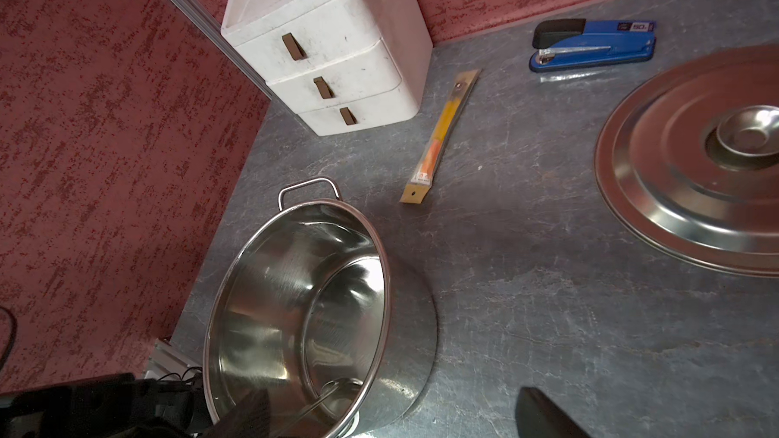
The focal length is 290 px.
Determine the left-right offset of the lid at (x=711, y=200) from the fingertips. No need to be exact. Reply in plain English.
The sideways correction needed to align the end effector with the lid at (x=711, y=200) is 0.34 meters right.
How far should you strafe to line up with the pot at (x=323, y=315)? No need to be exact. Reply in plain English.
The lateral offset of the pot at (x=323, y=315) from the gripper fingertips is 0.11 meters left.
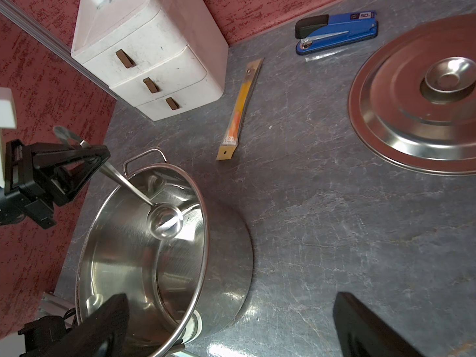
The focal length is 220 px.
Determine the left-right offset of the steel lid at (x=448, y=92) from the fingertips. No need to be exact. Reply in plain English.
The sideways correction needed to align the end effector with the steel lid at (x=448, y=92) is 0.31 meters right.
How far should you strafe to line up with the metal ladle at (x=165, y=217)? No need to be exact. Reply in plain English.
The lateral offset of the metal ladle at (x=165, y=217) from the gripper fingertips is 0.14 meters left.
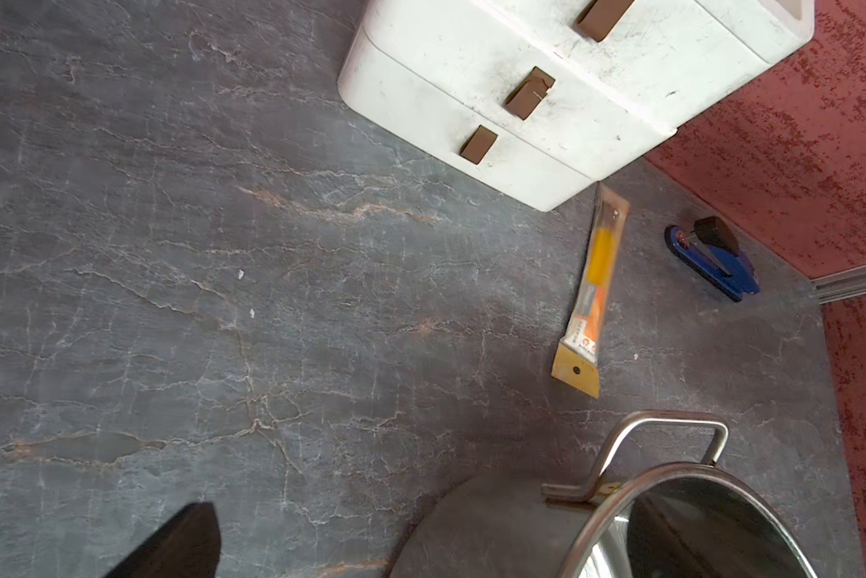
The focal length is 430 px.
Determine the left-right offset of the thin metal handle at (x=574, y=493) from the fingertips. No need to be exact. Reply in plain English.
The sideways correction needed to align the end effector with the thin metal handle at (x=574, y=493) is 0.08 meters right.
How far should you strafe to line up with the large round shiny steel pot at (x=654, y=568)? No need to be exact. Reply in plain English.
The lateral offset of the large round shiny steel pot at (x=654, y=568) from the gripper fingertips is 0.05 meters right.
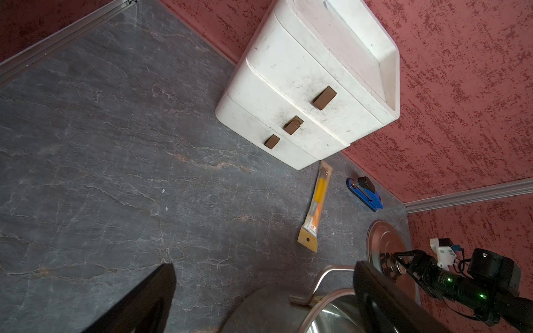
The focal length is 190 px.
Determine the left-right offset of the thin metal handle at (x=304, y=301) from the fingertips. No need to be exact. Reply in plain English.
The sideways correction needed to align the end effector with the thin metal handle at (x=304, y=301) is 0.05 meters right.
